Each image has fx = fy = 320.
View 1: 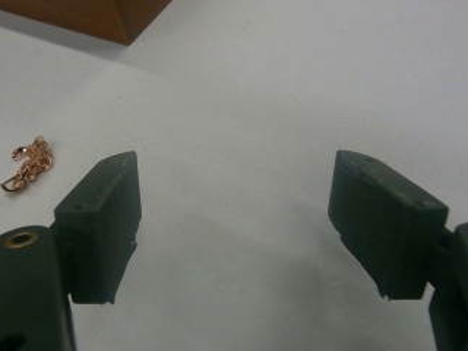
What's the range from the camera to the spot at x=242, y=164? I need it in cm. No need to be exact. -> 13 centimetres
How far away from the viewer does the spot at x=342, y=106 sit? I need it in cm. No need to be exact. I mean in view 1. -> 15 centimetres
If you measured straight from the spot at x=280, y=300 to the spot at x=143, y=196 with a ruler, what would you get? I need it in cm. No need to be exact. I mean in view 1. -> 6 centimetres
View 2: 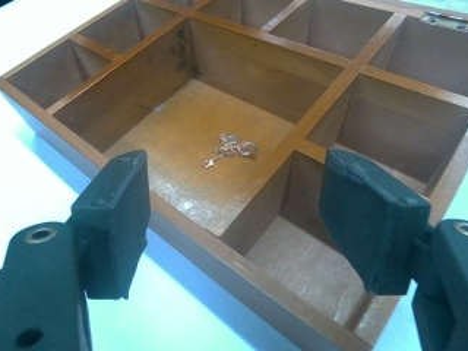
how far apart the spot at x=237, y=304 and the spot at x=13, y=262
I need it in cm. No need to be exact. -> 12 centimetres
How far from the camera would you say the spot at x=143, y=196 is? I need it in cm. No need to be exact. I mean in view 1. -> 13 centimetres
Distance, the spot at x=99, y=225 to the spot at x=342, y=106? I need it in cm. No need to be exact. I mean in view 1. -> 12 centimetres
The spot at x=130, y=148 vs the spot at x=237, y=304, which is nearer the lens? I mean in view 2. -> the spot at x=237, y=304
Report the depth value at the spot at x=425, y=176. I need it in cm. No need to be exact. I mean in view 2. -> 19 centimetres
